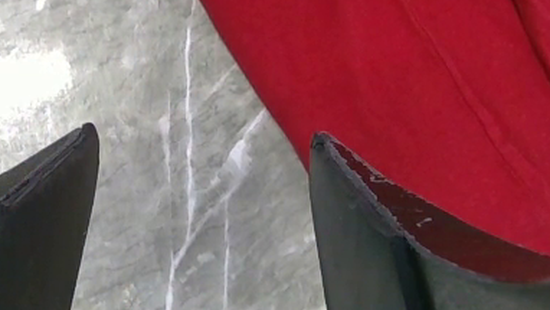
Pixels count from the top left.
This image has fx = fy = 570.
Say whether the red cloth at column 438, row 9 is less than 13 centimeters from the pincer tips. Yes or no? No.
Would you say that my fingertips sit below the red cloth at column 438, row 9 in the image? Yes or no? Yes.
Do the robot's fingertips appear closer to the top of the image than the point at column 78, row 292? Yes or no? Yes.
